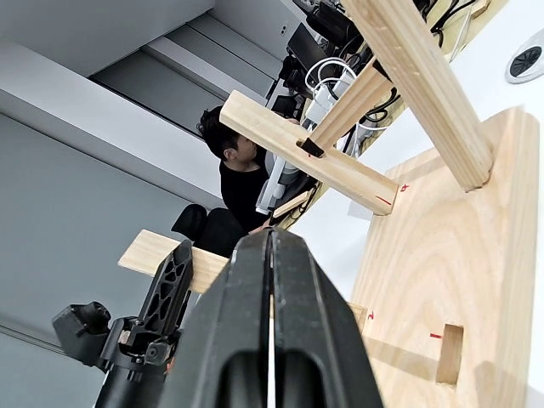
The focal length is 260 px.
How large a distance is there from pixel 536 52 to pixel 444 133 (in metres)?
0.16

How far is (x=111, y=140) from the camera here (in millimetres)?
1742

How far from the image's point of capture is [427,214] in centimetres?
21.3

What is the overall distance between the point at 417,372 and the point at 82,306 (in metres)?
0.26

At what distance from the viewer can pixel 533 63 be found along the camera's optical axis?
0.707ft

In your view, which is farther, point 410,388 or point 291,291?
point 410,388

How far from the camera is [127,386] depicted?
0.20m

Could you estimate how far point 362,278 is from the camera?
0.825 ft

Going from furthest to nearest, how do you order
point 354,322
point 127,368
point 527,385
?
1. point 127,368
2. point 527,385
3. point 354,322

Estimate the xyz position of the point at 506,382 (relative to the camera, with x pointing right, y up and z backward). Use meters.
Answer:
(0.120, -0.083, -0.129)

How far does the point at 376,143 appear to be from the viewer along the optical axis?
42.1 cm

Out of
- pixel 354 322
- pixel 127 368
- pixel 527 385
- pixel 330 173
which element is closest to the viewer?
pixel 354 322

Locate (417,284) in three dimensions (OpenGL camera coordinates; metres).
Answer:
(0.107, -0.048, -0.189)

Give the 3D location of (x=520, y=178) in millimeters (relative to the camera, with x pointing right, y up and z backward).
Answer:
(159, 26, -164)

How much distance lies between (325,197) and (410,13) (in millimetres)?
394

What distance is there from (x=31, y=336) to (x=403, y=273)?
168.8cm

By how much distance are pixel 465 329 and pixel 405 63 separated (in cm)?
15.4

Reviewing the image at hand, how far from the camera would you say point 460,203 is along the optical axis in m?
0.19

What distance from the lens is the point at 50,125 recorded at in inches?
67.62

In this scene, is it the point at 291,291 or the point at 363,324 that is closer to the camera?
the point at 291,291

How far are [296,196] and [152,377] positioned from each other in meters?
0.58

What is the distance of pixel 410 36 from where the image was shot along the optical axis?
139 millimetres

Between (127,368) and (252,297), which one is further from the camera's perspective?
(127,368)
